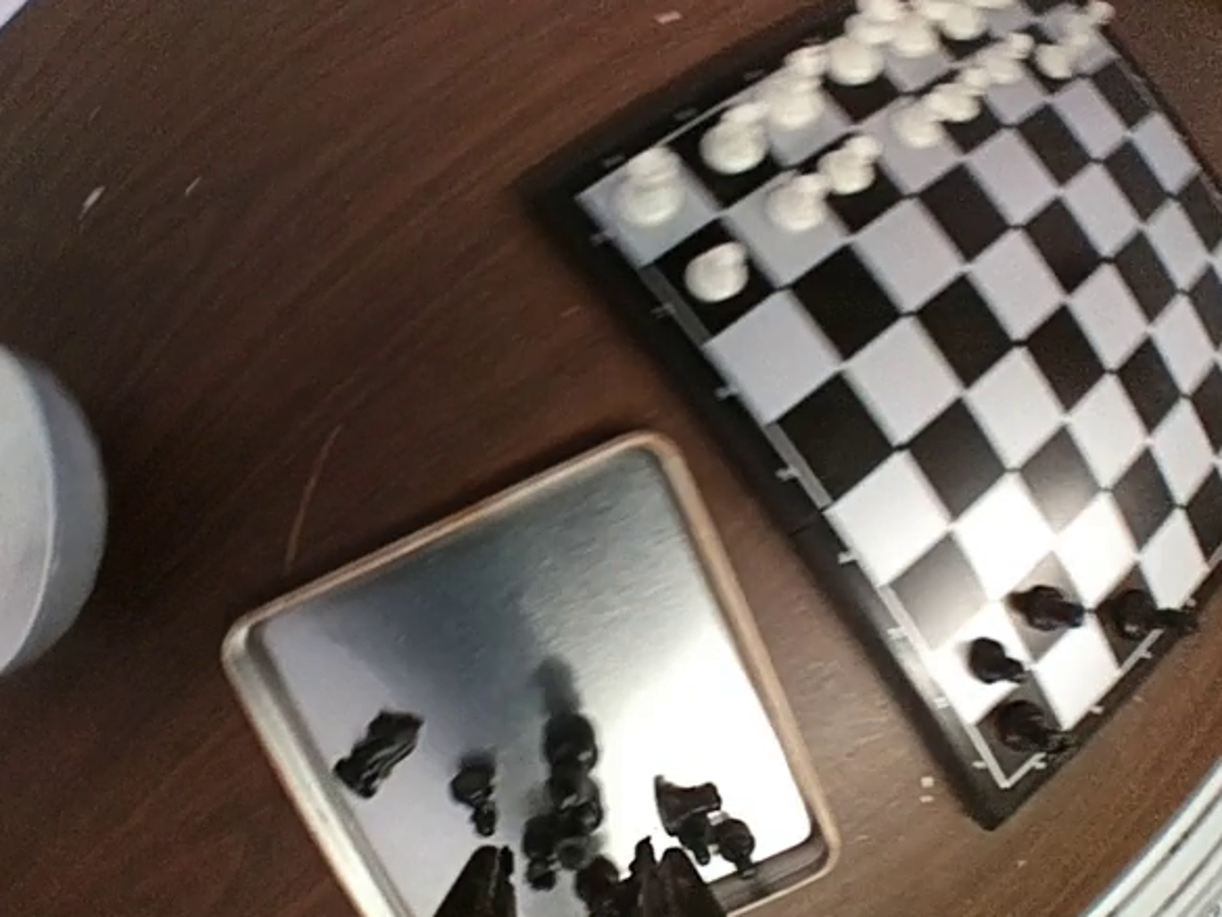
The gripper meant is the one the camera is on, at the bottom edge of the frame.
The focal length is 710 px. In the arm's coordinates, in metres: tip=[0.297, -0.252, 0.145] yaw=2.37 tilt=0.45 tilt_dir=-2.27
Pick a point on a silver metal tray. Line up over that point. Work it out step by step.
Silver metal tray: at (583, 581)
Spot straight below the gripper: (593, 682)
Error right in the image ~ -0.004 m
Error up in the image ~ 0.034 m
Image right, in the arm's axes = (cos(yaw), sin(yaw)) = (cos(2.37), sin(2.37)) = (-0.717, 0.697)
Image up, in the arm's axes = (-sin(yaw), cos(yaw)) = (-0.697, -0.717)
Move = error right * image right + error up * image up = -0.004 * (-0.717, 0.697) + 0.034 * (-0.697, -0.717) = (-0.021, -0.027) m
New position = tip + move = (0.297, -0.252) + (-0.021, -0.027) = (0.276, -0.279) m
Length of the move = sqrt((-0.021)**2 + (-0.027)**2) = 0.034 m
Already lined up (within 0.02 m)? 0.034 >= 0.02, so no
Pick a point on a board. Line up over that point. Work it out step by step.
Board: at (959, 379)
Spot straight below the gripper: (593, 682)
Error right in the image ~ 0.123 m
Error up in the image ~ 0.102 m
Image right, in the arm's axes = (cos(yaw), sin(yaw)) = (cos(2.37), sin(2.37)) = (-0.717, 0.697)
Image up, in the arm's axes = (-sin(yaw), cos(yaw)) = (-0.697, -0.717)
Move = error right * image right + error up * image up = 0.123 * (-0.717, 0.697) + 0.102 * (-0.697, -0.717) = (-0.159, 0.013) m
New position = tip + move = (0.297, -0.252) + (-0.159, 0.013) = (0.138, -0.239) m
Length of the move = sqrt((-0.159)**2 + 0.013**2) = 0.160 m
Already lined up (within 0.02 m)? 0.160 >= 0.02, so no
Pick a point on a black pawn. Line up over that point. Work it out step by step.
Black pawn: at (1043, 606)
Spot straight below the gripper: (593, 682)
Error right in the image ~ 0.157 m
Error up in the image ~ 0.024 m
Image right, in the arm's axes = (cos(yaw), sin(yaw)) = (cos(2.37), sin(2.37)) = (-0.717, 0.697)
Image up, in the arm's axes = (-sin(yaw), cos(yaw)) = (-0.697, -0.717)
Move = error right * image right + error up * image up = 0.157 * (-0.717, 0.697) + 0.024 * (-0.697, -0.717) = (-0.129, 0.092) m
New position = tip + move = (0.297, -0.252) + (-0.129, 0.092) = (0.168, -0.160) m
Length of the move = sqrt((-0.129)**2 + 0.092**2) = 0.158 m
Already lined up (within 0.02 m)? 0.158 >= 0.02, so no
